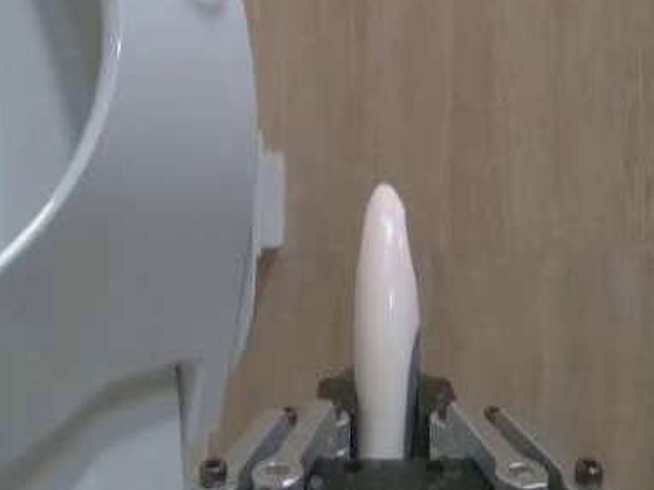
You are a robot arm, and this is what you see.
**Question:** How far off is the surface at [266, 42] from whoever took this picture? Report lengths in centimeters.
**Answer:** Approximately 76.5 centimeters.

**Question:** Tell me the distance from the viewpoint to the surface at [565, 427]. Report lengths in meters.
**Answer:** Approximately 0.542 meters.

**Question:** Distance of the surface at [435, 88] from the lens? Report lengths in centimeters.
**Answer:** Approximately 61.7 centimeters.

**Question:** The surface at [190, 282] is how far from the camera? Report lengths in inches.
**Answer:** Approximately 11.3 inches.

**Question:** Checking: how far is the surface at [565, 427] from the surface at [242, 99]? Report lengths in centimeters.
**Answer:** Approximately 41.5 centimeters.

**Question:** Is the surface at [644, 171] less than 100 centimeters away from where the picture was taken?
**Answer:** Yes.

